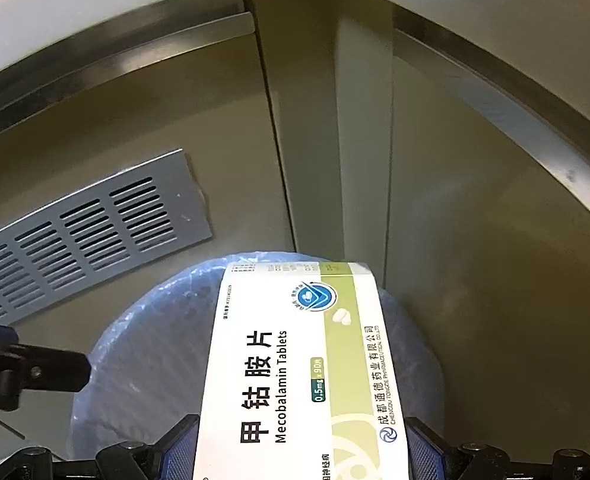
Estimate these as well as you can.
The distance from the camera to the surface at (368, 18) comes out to 8.0 inches.
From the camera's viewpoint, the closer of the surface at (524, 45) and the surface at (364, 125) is the surface at (524, 45).
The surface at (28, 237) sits 10.2 inches from the camera.
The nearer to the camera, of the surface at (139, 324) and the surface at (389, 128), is the surface at (389, 128).
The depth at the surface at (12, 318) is 11.5 inches.
